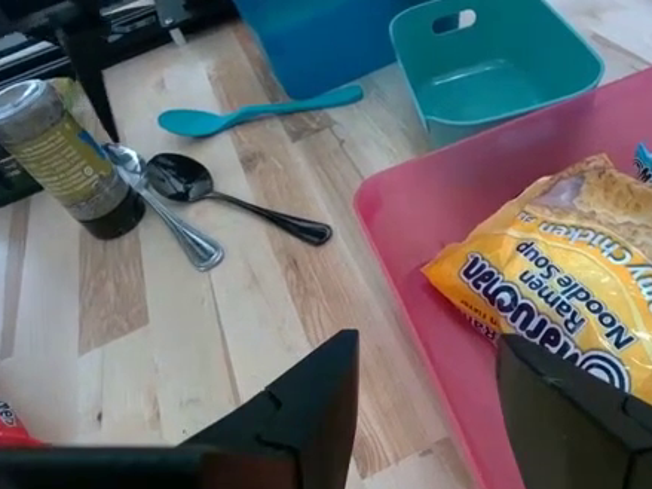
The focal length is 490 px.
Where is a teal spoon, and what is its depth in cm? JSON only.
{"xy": [259, 109], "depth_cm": 41.2}
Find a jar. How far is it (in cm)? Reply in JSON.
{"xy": [66, 156], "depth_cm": 31.0}
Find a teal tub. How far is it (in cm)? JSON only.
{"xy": [495, 75], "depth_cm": 37.8}
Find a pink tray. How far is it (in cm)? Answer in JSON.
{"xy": [415, 283], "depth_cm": 27.1}
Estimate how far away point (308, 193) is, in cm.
34.4
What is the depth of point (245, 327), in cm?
28.2
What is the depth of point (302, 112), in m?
0.410
